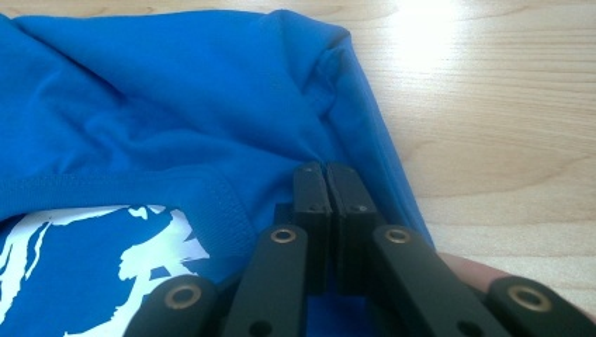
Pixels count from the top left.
Measured point to point, the shirt at (x=175, y=106) and the surface at (x=492, y=100) are 137 millimeters apart.
The shirt at (x=175, y=106) sits 130 millimeters from the camera.
The camera sees the surface at (x=118, y=164) at a depth of 120 millimeters.
Along the camera's viewing axis, the surface at (x=257, y=118) is 122 millimeters out.
In this image, the depth of the surface at (x=481, y=38) is roughly 154 millimeters.
Along the camera's viewing axis, the surface at (x=324, y=229) is 76 millimeters out.
